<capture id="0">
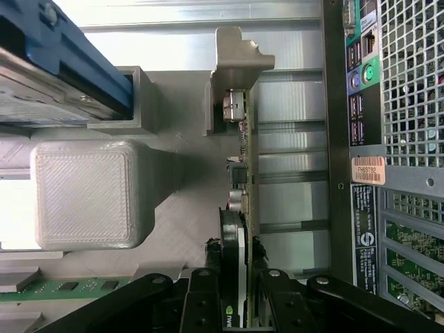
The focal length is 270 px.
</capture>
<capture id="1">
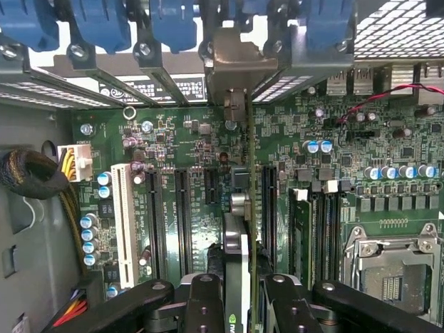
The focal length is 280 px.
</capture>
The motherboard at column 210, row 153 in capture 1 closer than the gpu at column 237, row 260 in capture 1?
No.
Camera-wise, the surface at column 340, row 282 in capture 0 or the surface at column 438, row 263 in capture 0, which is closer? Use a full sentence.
Between the surface at column 340, row 282 in capture 0 and the surface at column 438, row 263 in capture 0, the one that comes first in depth is the surface at column 340, row 282 in capture 0.
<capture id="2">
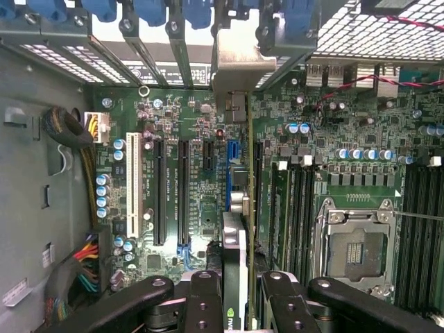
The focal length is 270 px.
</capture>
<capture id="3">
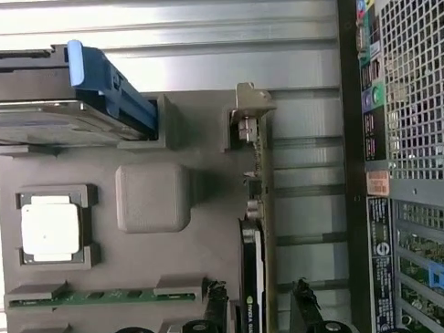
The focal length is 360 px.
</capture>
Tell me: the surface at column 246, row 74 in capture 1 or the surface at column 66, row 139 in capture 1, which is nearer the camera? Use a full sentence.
Comparing how far the surface at column 246, row 74 in capture 1 and the surface at column 66, row 139 in capture 1 are from the camera, the nearer is the surface at column 246, row 74 in capture 1.
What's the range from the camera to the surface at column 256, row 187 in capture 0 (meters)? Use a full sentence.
The surface at column 256, row 187 in capture 0 appears at a camera distance of 0.22m.
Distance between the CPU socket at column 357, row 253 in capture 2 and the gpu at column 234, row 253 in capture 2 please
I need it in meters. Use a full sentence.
The CPU socket at column 357, row 253 in capture 2 and the gpu at column 234, row 253 in capture 2 are 0.17m apart.
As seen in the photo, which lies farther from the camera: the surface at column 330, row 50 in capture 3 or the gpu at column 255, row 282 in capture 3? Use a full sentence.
Between the surface at column 330, row 50 in capture 3 and the gpu at column 255, row 282 in capture 3, the one lying at greater depth is the surface at column 330, row 50 in capture 3.
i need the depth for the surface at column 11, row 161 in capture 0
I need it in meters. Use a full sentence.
Measured from the camera, the surface at column 11, row 161 in capture 0 is 0.20m away.
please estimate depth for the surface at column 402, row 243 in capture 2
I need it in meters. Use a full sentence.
Relative to the camera, the surface at column 402, row 243 in capture 2 sits at a depth of 0.25m.
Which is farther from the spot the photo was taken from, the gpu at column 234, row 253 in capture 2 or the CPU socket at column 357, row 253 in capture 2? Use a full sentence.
Comparing the gpu at column 234, row 253 in capture 2 with the CPU socket at column 357, row 253 in capture 2, the object at greater depth is the CPU socket.
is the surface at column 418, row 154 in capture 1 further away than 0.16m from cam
Yes.
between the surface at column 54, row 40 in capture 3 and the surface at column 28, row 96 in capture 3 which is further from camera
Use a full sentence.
Of the surface at column 54, row 40 in capture 3 and the surface at column 28, row 96 in capture 3, the one with the larger depth is the surface at column 54, row 40 in capture 3.
